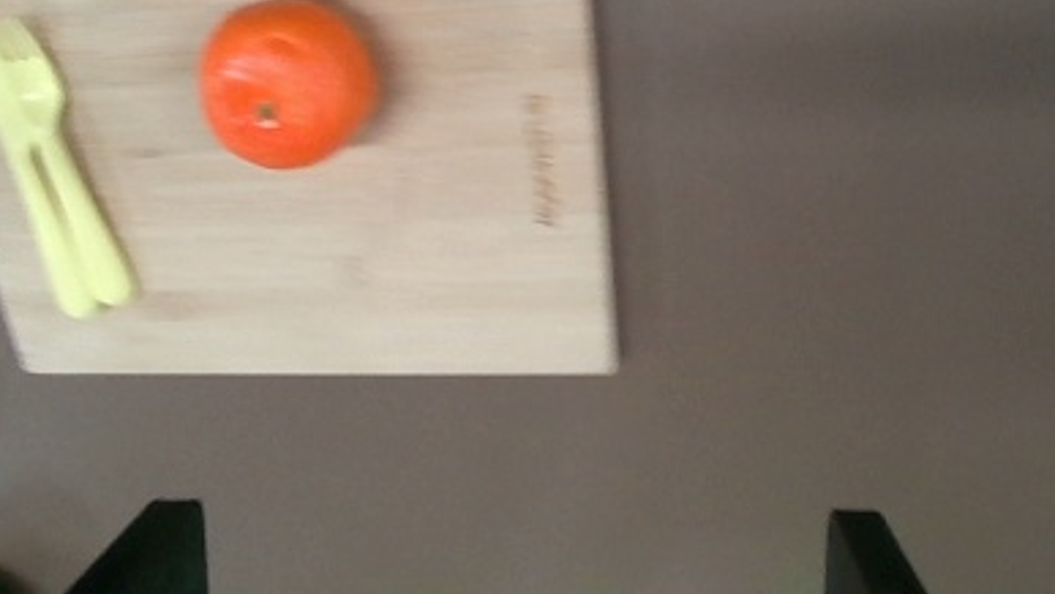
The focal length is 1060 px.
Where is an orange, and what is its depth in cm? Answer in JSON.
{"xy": [290, 83], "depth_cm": 44.0}
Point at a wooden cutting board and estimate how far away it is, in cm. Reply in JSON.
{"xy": [440, 238], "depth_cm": 52.9}
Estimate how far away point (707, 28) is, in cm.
48.4
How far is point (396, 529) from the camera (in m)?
0.624
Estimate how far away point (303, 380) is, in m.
0.585
